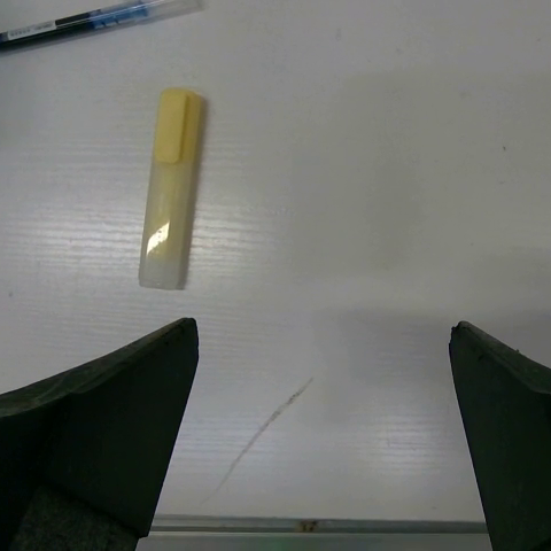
Measure the width of the pale yellow highlighter from the image. -> It measures about 2.7 cm.
Give me the depth of the pale yellow highlighter. -> Looks like 26.1 cm.
How long does the pale yellow highlighter measure from end to end? -> About 11.8 cm.
